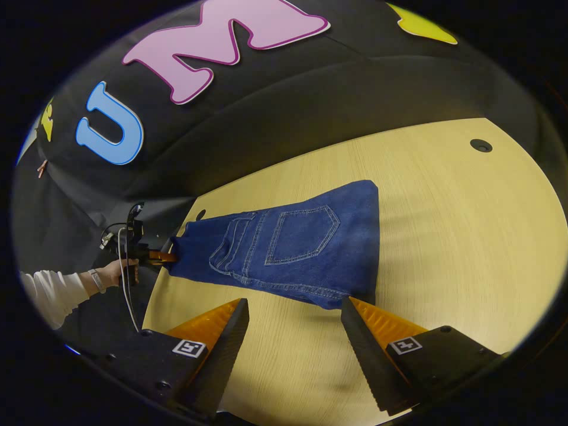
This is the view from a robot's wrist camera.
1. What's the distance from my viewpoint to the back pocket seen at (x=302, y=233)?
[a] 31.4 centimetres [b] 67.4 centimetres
[a]
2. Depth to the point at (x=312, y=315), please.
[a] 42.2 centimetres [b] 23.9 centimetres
[b]
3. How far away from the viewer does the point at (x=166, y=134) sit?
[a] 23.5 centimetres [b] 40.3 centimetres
[b]
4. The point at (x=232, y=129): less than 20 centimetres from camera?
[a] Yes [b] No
[b]
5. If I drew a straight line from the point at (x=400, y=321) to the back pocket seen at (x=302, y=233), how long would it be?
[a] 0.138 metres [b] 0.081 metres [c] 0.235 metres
[c]
